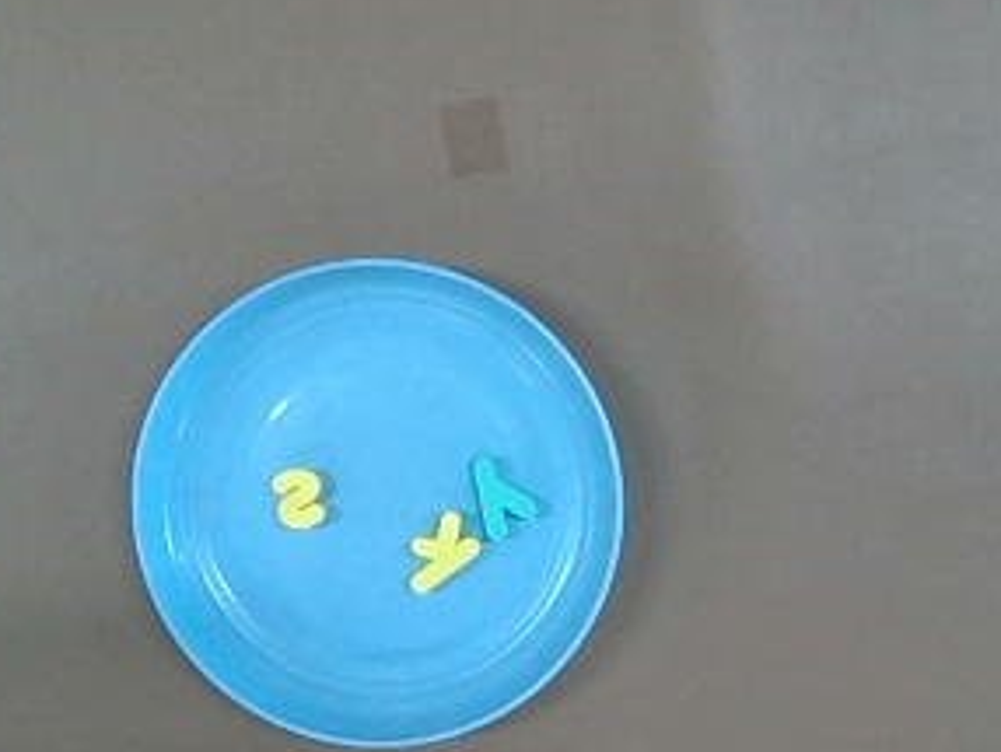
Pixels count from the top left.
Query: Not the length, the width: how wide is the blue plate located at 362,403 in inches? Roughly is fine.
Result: 8 inches
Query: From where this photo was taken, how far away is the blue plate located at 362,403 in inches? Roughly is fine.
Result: 22 inches
